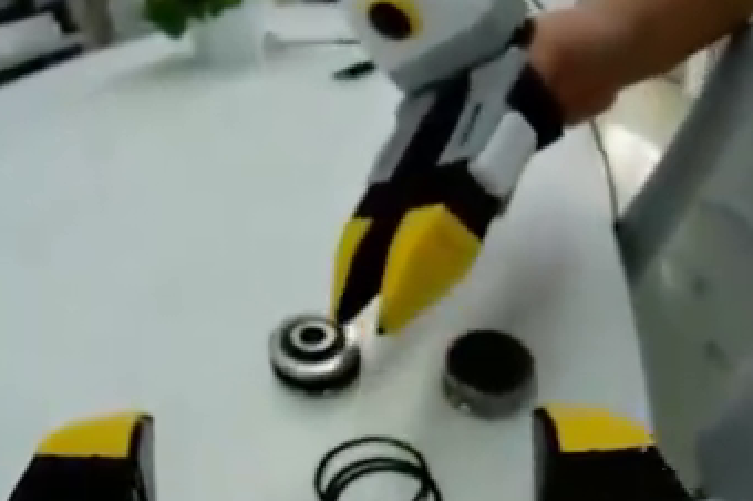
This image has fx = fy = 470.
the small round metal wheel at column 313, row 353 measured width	4.1 centimetres.
